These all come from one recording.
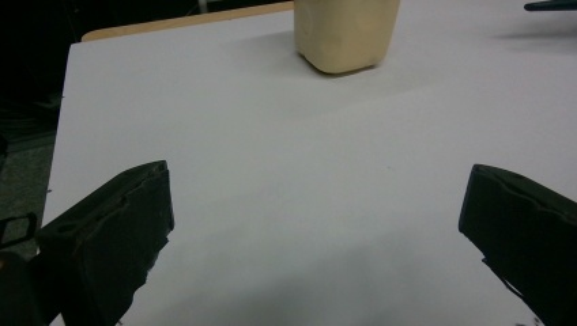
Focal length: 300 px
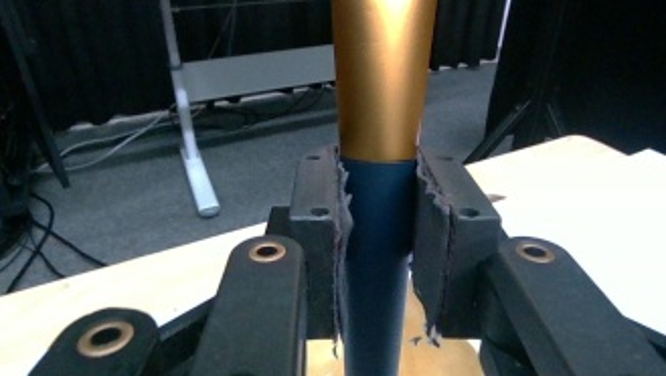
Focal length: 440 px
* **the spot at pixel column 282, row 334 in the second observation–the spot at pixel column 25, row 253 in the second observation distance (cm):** 154
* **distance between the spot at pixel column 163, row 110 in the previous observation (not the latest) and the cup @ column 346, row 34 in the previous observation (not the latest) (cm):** 18
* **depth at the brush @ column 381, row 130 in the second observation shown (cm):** 9
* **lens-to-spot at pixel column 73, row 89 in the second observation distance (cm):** 185
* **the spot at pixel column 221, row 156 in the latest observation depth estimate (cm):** 176
